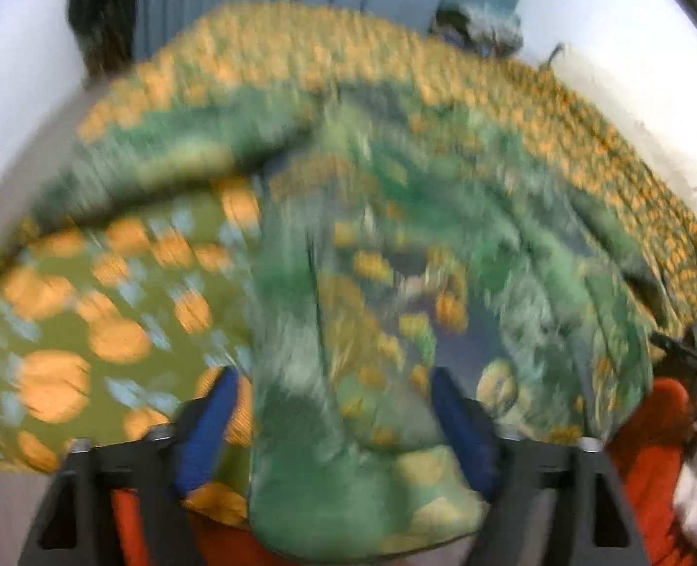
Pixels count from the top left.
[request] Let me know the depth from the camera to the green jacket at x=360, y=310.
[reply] Close to 18.5 cm.
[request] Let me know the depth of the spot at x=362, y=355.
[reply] Close to 16.7 cm.
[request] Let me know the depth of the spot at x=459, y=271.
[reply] Close to 23.1 cm.
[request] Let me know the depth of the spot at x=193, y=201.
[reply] Close to 24.3 cm.
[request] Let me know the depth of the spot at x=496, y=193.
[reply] Close to 34.0 cm.
